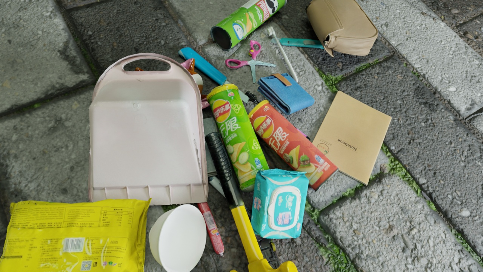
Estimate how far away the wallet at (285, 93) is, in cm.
79.5
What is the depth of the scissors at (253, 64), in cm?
87.5
